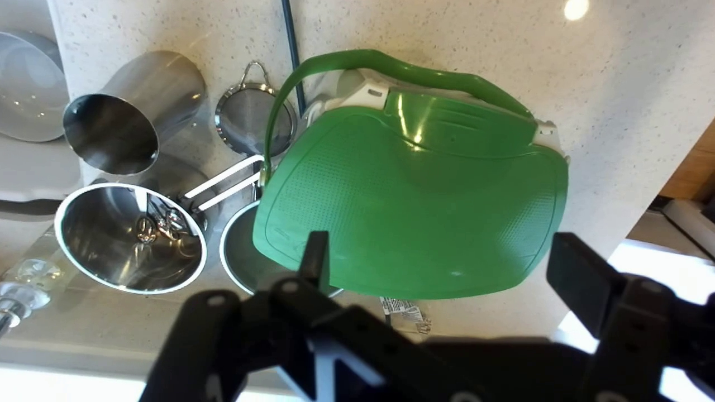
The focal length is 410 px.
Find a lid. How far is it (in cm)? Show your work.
Location: (413, 207)
Endpoints: (263, 197), (566, 189)
Size in the image = sqrt((566 - 263)**2 + (197 - 189)**2) = 303 px
Actual size ~ 24.5 cm
Depth = focal length * actual size / size in the image = 410 * 24.5 / 303 = 33.2 cm
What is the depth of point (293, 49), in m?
0.478
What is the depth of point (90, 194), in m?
0.480
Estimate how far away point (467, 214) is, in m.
0.334
